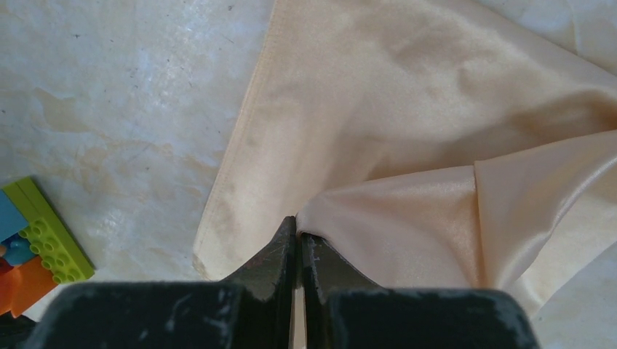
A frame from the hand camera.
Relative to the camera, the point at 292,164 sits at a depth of 20 centimeters.
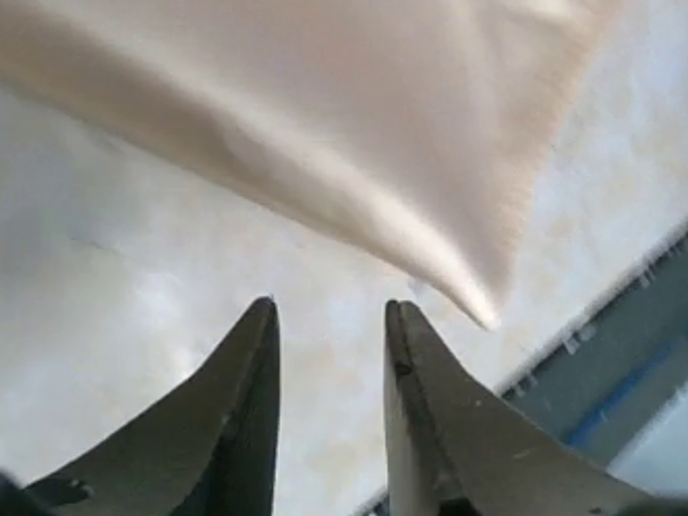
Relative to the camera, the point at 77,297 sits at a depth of 16 centimeters.
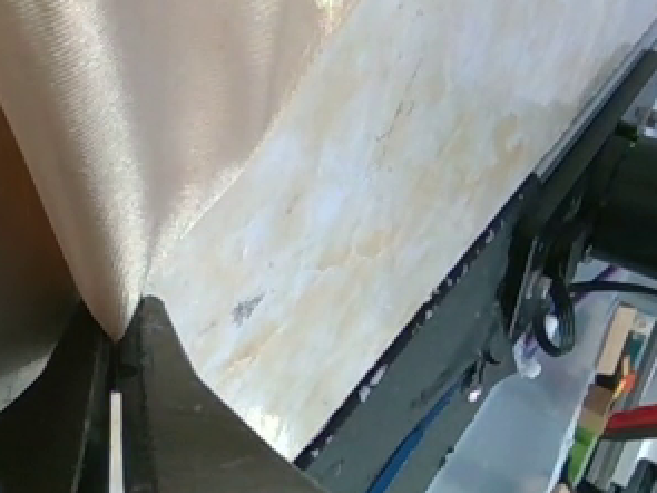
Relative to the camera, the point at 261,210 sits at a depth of 19 centimeters.
